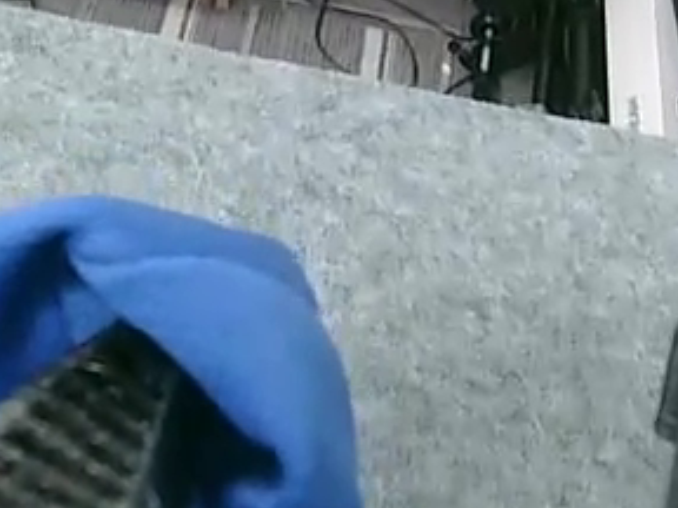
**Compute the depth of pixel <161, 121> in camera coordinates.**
Approx. 32.0 centimeters.

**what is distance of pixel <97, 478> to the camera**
Approx. 9.6 centimeters.

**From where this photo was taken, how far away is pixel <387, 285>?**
Approx. 30.6 centimeters.

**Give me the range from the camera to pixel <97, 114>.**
Approx. 31.8 centimeters.

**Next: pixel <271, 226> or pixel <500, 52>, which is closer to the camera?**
Pixel <271, 226>.

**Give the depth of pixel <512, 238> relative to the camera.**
Approx. 31.7 centimeters.

